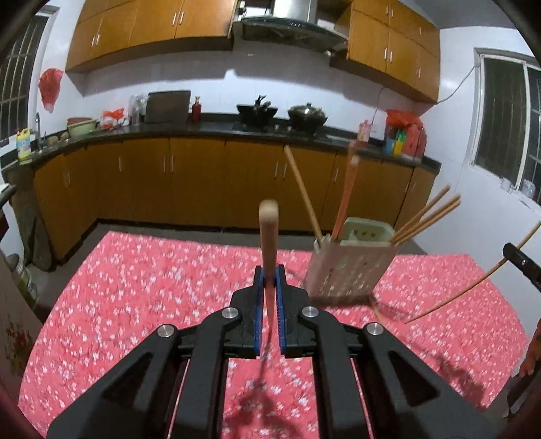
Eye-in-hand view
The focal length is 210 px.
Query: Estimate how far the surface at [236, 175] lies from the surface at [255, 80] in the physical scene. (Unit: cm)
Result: They're about 93.0 centimeters apart.
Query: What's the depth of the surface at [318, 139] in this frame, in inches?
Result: 55.3 inches or so.
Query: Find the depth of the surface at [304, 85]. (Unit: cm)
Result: Roughly 157.5 centimeters.
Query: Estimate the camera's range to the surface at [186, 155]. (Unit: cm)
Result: The depth is 124.2 centimeters.
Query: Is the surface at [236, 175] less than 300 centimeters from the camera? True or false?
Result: true
